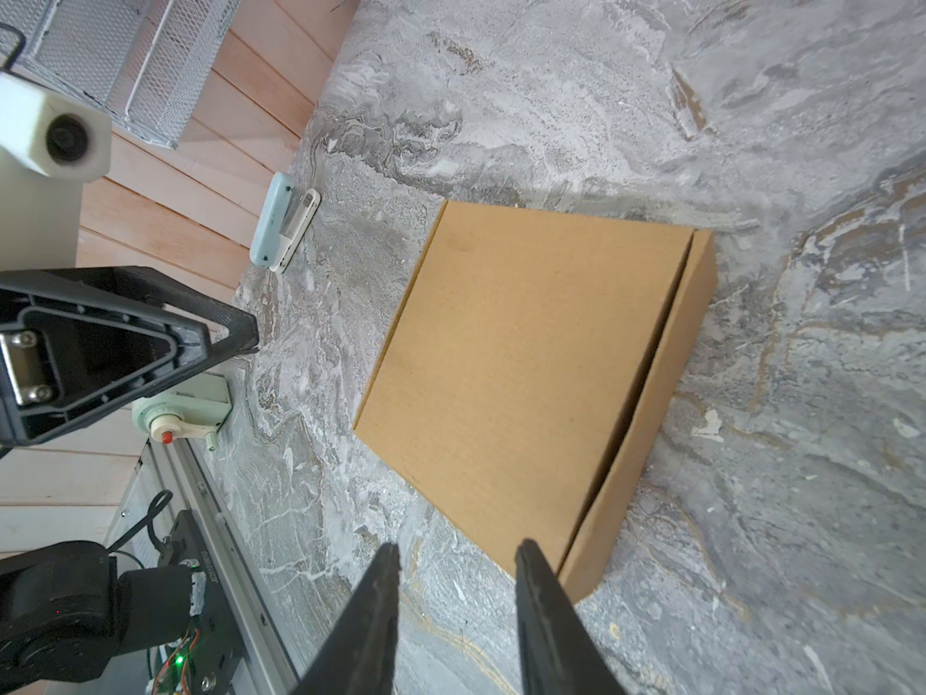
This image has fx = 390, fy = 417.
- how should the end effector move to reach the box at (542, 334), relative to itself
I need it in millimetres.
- right 36 mm, up 13 mm, forward 97 mm
